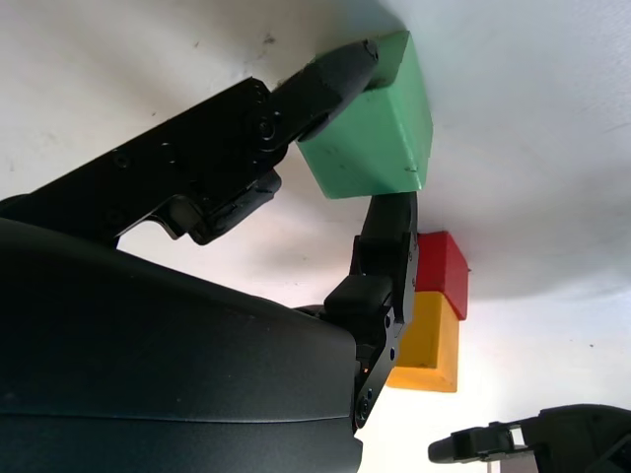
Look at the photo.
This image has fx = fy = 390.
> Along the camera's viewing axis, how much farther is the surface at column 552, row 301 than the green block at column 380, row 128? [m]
Approximately 0.175 metres.
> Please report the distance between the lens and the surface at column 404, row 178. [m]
Approximately 0.145 metres.
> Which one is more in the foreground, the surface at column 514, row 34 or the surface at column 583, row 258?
The surface at column 514, row 34.
